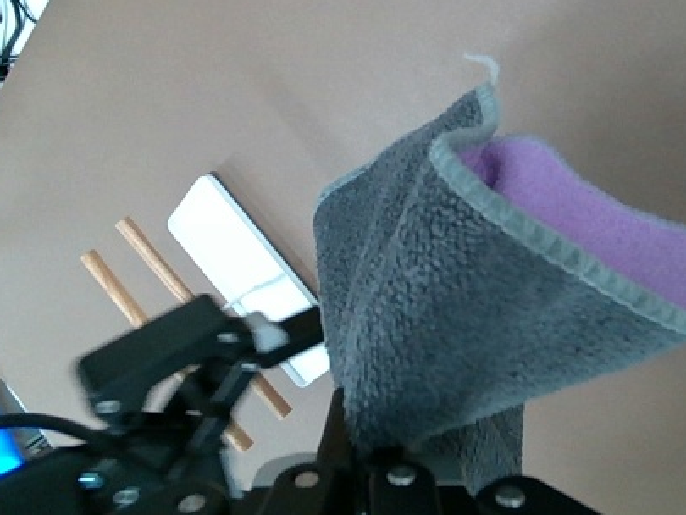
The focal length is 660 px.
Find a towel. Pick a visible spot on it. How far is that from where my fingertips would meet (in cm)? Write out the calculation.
Where the fingertips would meet: pixel (372, 420), depth ≈ 16.4 cm
Towel: pixel (488, 282), depth ≈ 11.3 cm
Forward = object depth − fingertip depth = 11.3 − 16.4 = -5.1 cm
Right of the fingertips ≈ 2.3 cm
Down from the fingertips ≈ -4.3 cm
Total distance = √(forward² + right² + down²) = √((-5.1)² + 2.3² + (-4.3)²) = 7.1 cm
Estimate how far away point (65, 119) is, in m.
0.76
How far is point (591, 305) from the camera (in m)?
0.11
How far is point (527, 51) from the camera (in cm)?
47.4
